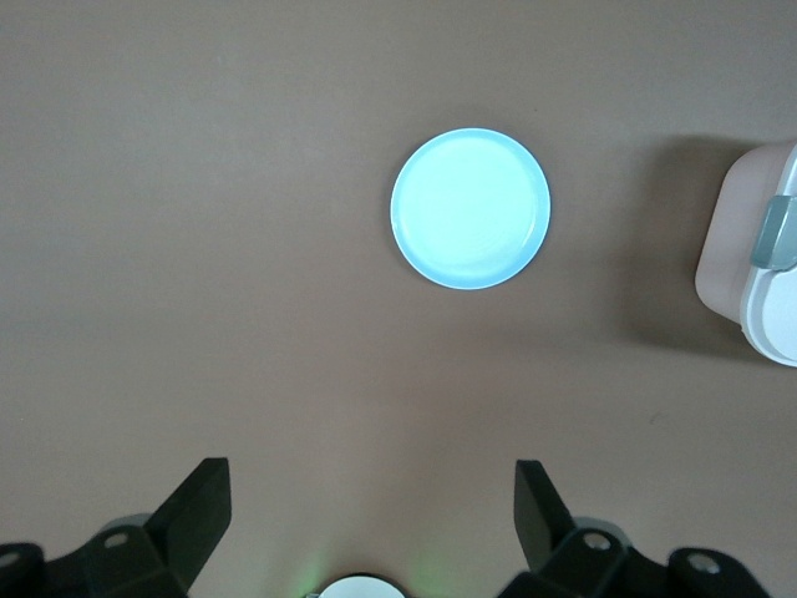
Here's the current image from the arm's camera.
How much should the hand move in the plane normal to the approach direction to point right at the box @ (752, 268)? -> Right by 33.6 cm, up by 7.1 cm.
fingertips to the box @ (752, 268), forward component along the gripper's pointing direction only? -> Approx. 28.9 cm.
